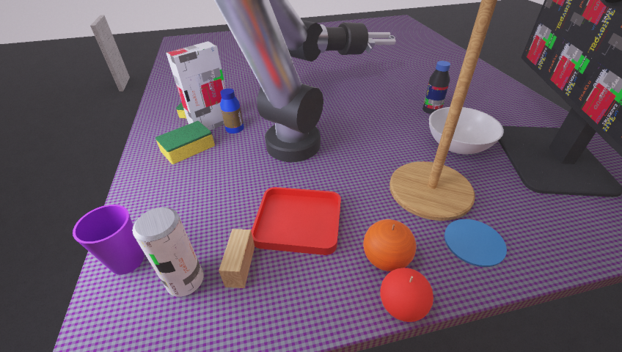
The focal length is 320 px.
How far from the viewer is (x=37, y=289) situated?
4.812ft

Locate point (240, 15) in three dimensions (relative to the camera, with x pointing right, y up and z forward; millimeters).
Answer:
(-98, 221, 444)

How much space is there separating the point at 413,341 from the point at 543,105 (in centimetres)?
95.9

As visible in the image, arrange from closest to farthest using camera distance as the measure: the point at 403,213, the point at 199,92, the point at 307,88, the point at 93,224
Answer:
the point at 93,224 → the point at 403,213 → the point at 307,88 → the point at 199,92

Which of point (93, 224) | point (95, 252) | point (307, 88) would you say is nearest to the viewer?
point (95, 252)

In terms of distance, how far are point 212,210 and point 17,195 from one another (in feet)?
6.868

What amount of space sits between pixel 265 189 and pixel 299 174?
78mm

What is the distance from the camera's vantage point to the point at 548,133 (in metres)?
0.722

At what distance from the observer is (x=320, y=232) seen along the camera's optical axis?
0.533m

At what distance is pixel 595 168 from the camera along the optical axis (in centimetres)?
63.0

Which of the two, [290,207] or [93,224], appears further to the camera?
[290,207]

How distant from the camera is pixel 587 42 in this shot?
22.65 inches

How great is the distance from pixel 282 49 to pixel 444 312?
0.455m

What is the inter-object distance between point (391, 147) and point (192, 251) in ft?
1.532

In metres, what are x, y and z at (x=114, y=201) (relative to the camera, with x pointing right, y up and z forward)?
(-0.367, -0.047, 0.602)

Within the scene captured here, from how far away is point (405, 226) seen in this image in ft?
1.516

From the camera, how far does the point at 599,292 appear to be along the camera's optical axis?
4.590 feet

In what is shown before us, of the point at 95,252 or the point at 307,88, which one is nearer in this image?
the point at 95,252

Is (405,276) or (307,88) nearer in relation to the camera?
(405,276)

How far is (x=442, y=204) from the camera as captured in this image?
1.835ft

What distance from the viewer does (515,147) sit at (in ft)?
2.257

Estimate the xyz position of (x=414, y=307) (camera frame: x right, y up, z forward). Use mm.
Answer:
(124, -158, 386)

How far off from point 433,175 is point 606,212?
30.1cm
